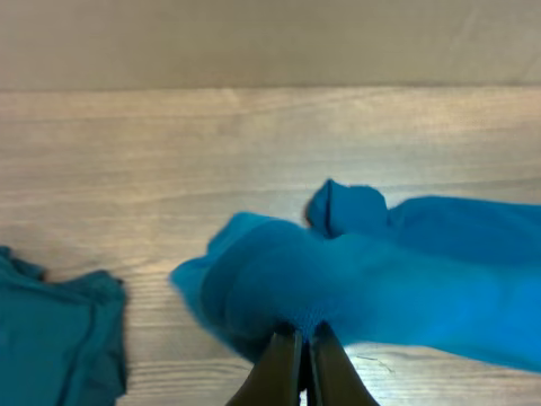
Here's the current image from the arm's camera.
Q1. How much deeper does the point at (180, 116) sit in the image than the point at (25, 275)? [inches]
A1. 4.1

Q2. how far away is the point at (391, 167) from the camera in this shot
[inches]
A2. 20.1

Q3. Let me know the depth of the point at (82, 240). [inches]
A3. 19.5

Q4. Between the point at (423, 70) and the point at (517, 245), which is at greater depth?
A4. point at (423, 70)

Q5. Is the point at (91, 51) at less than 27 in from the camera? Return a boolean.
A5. true

